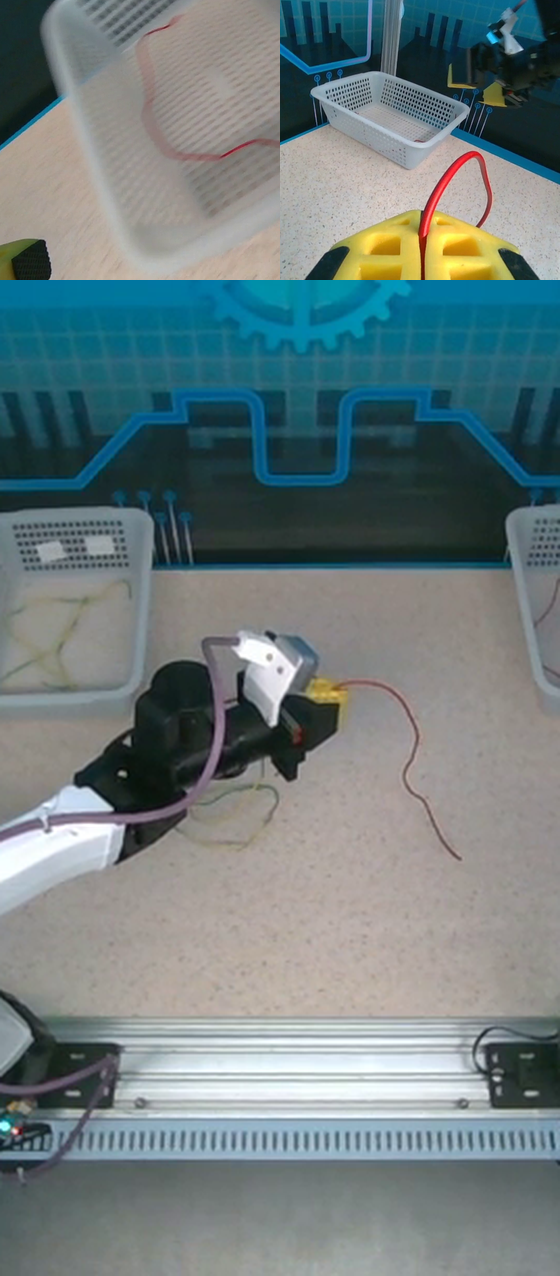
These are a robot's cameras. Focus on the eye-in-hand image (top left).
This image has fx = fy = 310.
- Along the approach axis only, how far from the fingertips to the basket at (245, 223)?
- 0.079 m
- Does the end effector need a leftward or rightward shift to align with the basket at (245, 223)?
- right
